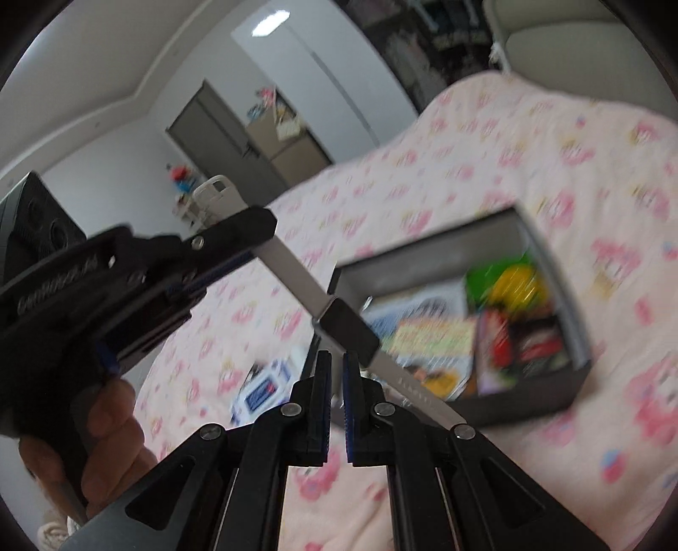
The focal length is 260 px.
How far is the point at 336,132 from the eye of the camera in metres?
1.76

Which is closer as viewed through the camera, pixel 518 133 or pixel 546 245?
pixel 546 245

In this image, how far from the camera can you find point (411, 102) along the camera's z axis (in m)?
1.50

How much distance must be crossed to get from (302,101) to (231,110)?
3.353ft

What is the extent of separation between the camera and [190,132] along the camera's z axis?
89.67 inches

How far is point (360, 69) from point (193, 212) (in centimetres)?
211.2

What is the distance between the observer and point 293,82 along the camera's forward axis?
1498 mm

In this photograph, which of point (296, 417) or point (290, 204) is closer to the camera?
point (296, 417)

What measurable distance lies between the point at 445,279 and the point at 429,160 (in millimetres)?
566

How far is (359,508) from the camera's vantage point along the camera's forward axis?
0.726 ft

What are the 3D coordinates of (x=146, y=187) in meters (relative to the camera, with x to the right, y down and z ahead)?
(-2.008, -1.090, 2.095)

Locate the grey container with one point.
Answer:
(568, 296)

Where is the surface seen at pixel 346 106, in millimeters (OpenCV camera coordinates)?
(88, -1365, 1594)

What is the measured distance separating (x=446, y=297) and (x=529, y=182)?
33.2cm

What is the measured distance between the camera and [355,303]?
435 mm

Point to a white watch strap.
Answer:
[292,258]

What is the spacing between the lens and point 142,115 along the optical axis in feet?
6.64

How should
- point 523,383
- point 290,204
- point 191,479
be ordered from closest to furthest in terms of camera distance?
point 191,479
point 523,383
point 290,204

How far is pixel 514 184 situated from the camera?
16.41 inches
